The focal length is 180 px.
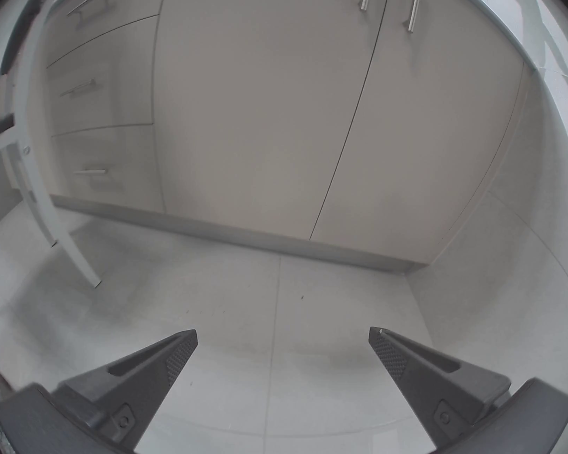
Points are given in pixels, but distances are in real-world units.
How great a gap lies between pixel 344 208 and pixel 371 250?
15.8cm

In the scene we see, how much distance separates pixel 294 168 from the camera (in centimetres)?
34.6

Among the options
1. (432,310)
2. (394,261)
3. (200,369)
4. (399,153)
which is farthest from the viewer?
(394,261)

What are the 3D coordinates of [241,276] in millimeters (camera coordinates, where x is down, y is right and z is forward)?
(130, -111, 457)

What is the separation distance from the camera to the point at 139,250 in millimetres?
438

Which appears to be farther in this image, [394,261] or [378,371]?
[394,261]

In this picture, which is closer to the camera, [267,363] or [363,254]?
[267,363]

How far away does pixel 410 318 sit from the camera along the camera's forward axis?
1.447ft

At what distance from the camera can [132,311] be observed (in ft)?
0.99

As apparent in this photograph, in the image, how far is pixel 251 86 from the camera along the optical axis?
10.29 inches

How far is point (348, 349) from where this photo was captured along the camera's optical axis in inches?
13.72

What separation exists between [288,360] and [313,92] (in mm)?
497

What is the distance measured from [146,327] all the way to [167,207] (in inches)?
11.36

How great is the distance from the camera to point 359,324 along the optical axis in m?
0.41

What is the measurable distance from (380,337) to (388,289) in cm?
55.1

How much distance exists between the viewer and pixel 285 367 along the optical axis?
11.76 inches

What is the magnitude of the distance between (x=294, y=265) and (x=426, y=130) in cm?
46.0

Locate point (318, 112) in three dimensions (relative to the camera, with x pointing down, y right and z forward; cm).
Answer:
(-19.7, 5.9, 28.2)

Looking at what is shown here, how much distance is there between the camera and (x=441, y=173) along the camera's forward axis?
0.32 meters

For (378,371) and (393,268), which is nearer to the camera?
(378,371)

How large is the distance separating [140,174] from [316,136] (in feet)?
1.33

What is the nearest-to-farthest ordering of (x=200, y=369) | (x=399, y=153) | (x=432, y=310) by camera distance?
1. (x=200, y=369)
2. (x=399, y=153)
3. (x=432, y=310)

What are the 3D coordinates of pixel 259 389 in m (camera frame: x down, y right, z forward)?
(0.297, -0.043, 0.256)
